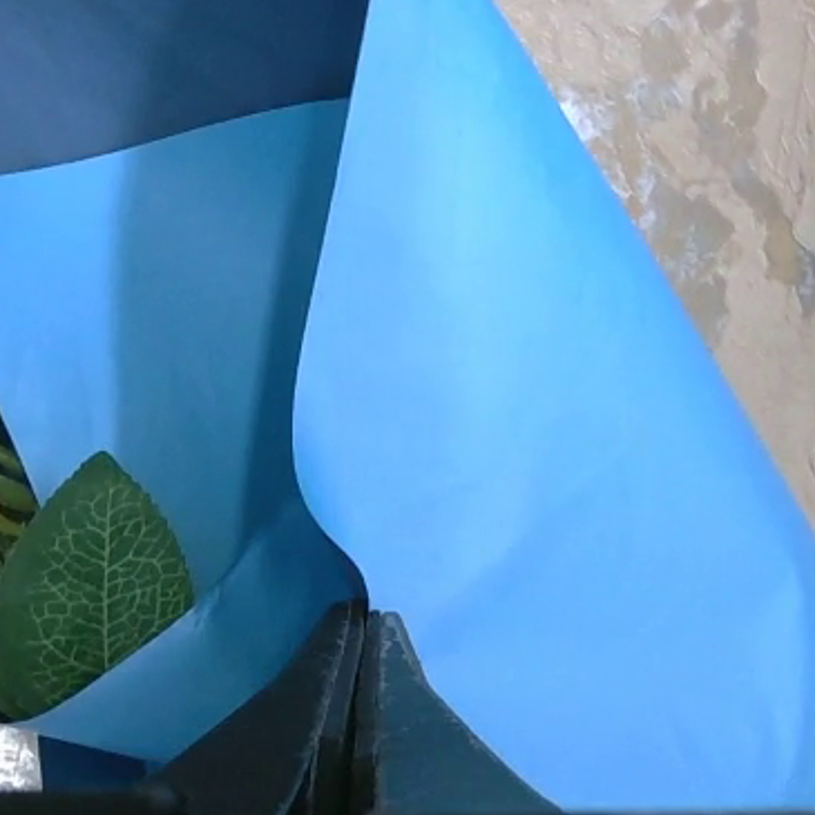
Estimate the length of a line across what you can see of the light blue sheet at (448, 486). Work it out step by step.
Actual span ≈ 15.3 cm
Endpoints: (36, 722), (699, 343)
Span in the image = √((699 − 36)² + (722 − 343)²) = 764 px
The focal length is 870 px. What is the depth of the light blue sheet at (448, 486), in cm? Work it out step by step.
Depth = focal length × actual span ÷ span in the image = 870 × 15.3 ÷ 764 = 17.4 cm
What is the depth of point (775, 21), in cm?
29.2
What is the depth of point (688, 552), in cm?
18.5
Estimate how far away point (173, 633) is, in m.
0.164
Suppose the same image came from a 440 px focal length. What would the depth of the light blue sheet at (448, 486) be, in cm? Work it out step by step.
Depth = focal length × actual span ÷ span in the image = 440 × 15.3 ÷ 764 = 8.8 cm
